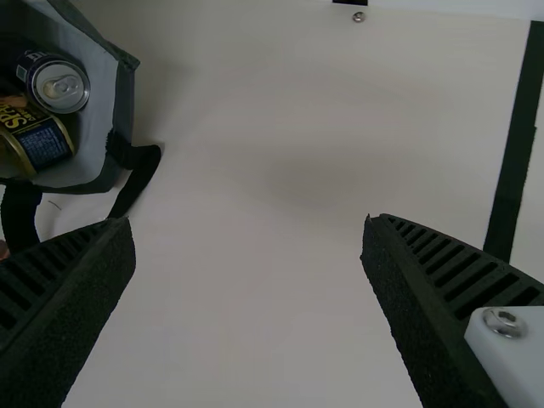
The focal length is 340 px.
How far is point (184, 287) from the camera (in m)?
0.29
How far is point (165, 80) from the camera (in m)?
0.39
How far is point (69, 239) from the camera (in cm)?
9.5
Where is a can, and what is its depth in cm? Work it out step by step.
Pixel: (36, 138)
Endpoints: (21, 107), (50, 166)
Apparent span = sqrt((50 - 21)**2 + (166 - 107)**2) = 66 px
Real span ~ 6.6 cm
Depth = focal length * real span / apparent span = 340 * 6.6 / 66 = 34.0 cm
